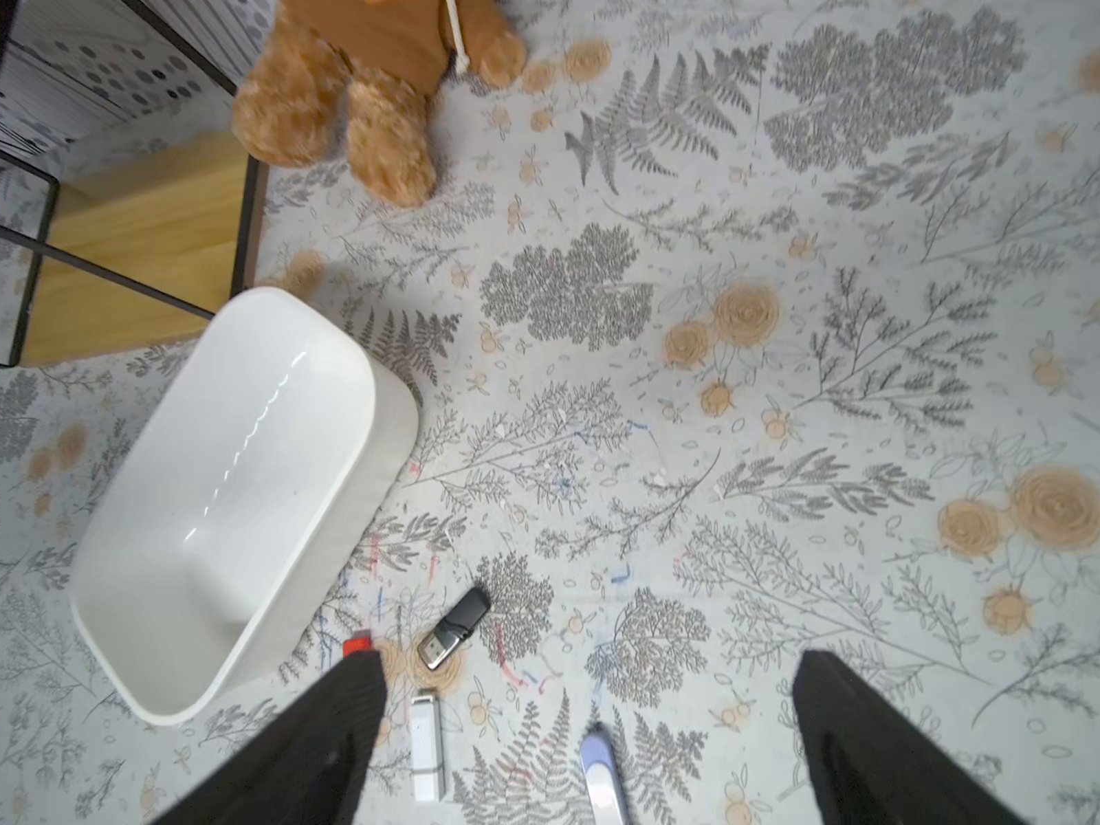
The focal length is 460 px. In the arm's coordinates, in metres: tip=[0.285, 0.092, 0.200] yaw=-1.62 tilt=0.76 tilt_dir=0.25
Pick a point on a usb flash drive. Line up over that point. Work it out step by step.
Usb flash drive: at (423, 714)
Spot straight below the gripper: (677, 587)
Error right in the picture ≈ -0.163 m
Error up in the picture ≈ -0.077 m
Picture right, in the arm's axes = (cos(yaw), sin(yaw)) = (cos(-1.62), sin(-1.62)) = (-0.049, -0.999)
Picture up, in the arm's axes = (-sin(yaw), cos(yaw)) = (0.999, -0.049)
Move = error right · picture right + error up · picture up = -0.163 · (-0.049, -0.999) + (-0.077) · (0.999, -0.049) = (-0.069, 0.167) m
Goal = tip + move = (0.285, 0.092) + (-0.069, 0.167) = (0.216, 0.259) m
Distance to move = √((-0.069)² + 0.167²) = 0.181 m
Lined up to begin with (within 0.02 m)? 0.181 ≥ 0.02, so no
